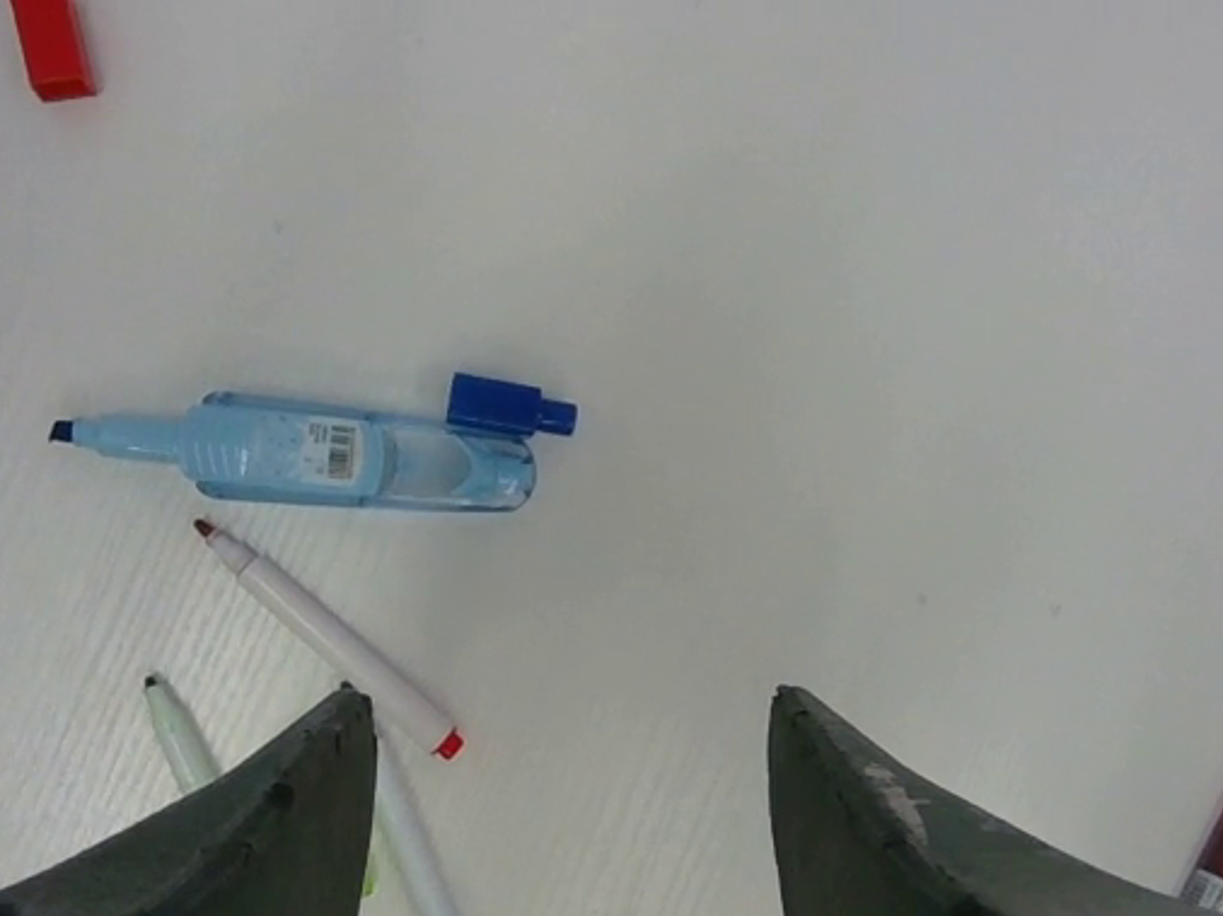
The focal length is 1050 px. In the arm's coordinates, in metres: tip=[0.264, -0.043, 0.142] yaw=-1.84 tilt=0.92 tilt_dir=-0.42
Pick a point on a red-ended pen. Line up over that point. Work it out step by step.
Red-ended pen: pixel (300, 612)
Going straight down, the gripper lands at: (483, 661)
Offset right in the image ≈ -0.046 m
Offset up in the image ≈ 0.014 m
Image right, in the arm's axes = (cos(yaw), sin(yaw)) = (cos(-1.84), sin(-1.84)) = (-0.266, -0.964)
Image up, in the arm's axes = (-sin(yaw), cos(yaw)) = (0.964, -0.266)
Move = offset right · image right + offset up · image up = -0.046 · (-0.266, -0.964) + 0.014 · (0.964, -0.266) = (0.026, 0.041) m
Target = tip + move = (0.264, -0.043) + (0.026, 0.041) = (0.290, -0.002) m
Length of the move = √(0.026² + 0.041²) = 0.049 m
Already lined up (within 0.02 m)? 0.049 ≥ 0.02, so no
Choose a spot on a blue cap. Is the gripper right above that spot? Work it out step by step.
Blue cap: pixel (494, 407)
Going straight down, the gripper lands at: (483, 661)
Offset right in the image ≈ 0.003 m
Offset up in the image ≈ 0.066 m
Image right, in the arm's axes = (cos(yaw), sin(yaw)) = (cos(-1.84), sin(-1.84)) = (-0.266, -0.964)
Image up, in the arm's axes = (-sin(yaw), cos(yaw)) = (0.964, -0.266)
Move = offset right · image right + offset up · image up = 0.003 · (-0.266, -0.964) + 0.066 · (0.964, -0.266) = (0.063, -0.020) m
Target = tip + move = (0.264, -0.043) + (0.063, -0.020) = (0.327, -0.063) m
Length of the move = √(0.063² + (-0.020)²) = 0.066 m
Lined up (within 0.02 m)? 0.066 ≥ 0.02, so no
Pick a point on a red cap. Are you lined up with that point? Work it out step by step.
Red cap: pixel (59, 83)
Going straight down, the gripper lands at: (483, 661)
Offset right in the image ≈ -0.102 m
Offset up in the image ≈ 0.142 m
Image right, in the arm's axes = (cos(yaw), sin(yaw)) = (cos(-1.84), sin(-1.84)) = (-0.266, -0.964)
Image up, in the arm's axes = (-sin(yaw), cos(yaw)) = (0.964, -0.266)
Move = offset right · image right + offset up · image up = -0.102 · (-0.266, -0.964) + 0.142 · (0.964, -0.266) = (0.164, 0.061) m
Target = tip + move = (0.264, -0.043) + (0.164, 0.061) = (0.428, 0.018) m
Length of the move = √(0.164² + 0.061²) = 0.175 m
Lined up (within 0.02 m)? 0.175 ≥ 0.02, so no
